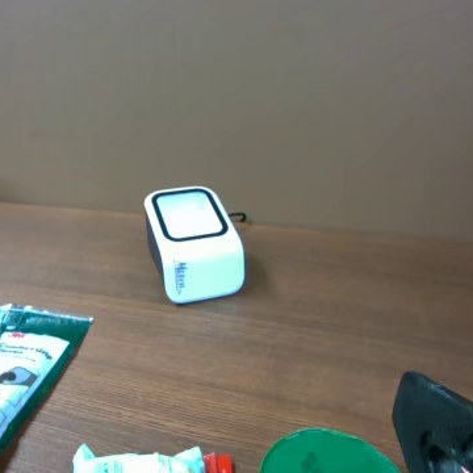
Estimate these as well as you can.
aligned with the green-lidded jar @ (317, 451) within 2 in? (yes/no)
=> No.
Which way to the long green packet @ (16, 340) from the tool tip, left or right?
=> Left.
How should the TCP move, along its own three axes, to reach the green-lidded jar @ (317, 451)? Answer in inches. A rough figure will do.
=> 2 in right, 4 in down, 3 in forward.
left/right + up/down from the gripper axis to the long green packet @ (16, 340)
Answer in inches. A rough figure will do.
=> 6 in left, 7 in down.
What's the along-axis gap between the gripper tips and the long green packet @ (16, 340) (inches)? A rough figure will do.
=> 9 in.
